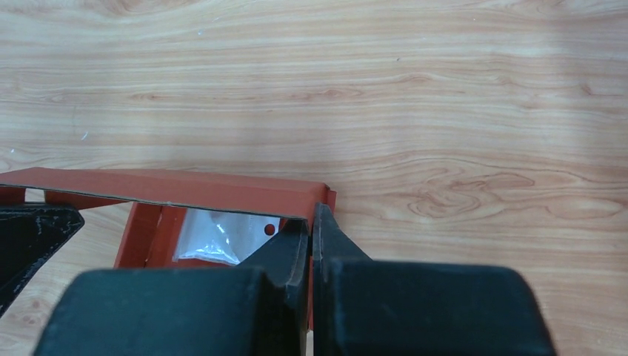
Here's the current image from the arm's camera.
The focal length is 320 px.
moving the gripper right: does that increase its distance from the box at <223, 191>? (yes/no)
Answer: Yes.
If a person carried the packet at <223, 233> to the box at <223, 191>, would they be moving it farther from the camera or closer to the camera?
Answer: Closer.
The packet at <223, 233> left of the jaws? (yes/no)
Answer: Yes.
